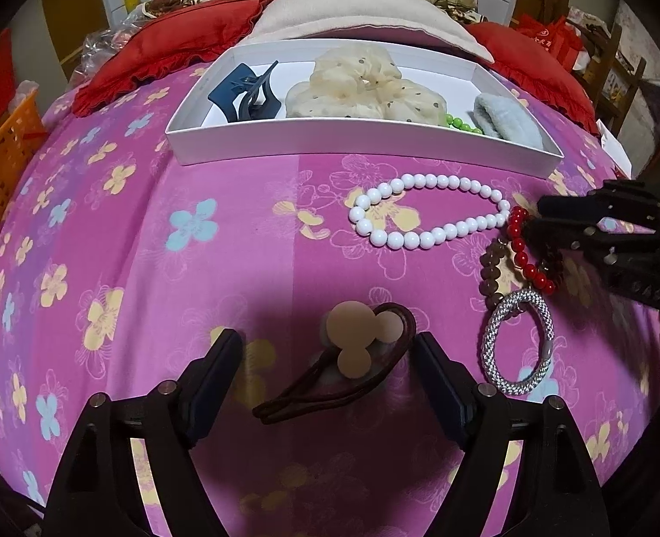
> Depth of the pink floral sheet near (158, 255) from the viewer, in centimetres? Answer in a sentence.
Looking through the camera, the pink floral sheet near (158, 255) is about 13.8 cm away.
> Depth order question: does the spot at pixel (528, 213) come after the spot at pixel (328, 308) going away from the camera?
yes
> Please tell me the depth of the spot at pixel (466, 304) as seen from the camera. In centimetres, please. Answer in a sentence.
The camera depth at the spot at pixel (466, 304) is 13.2 cm.
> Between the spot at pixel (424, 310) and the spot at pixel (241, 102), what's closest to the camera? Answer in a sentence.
In this photo, of the spot at pixel (424, 310) and the spot at pixel (241, 102), the one closer to the camera is the spot at pixel (424, 310).
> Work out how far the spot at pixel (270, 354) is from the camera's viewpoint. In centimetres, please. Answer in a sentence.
From the lens, the spot at pixel (270, 354) is about 11.8 cm away.
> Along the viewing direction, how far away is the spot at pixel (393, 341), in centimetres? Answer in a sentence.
From where the picture was taken, the spot at pixel (393, 341) is about 11.8 cm away.
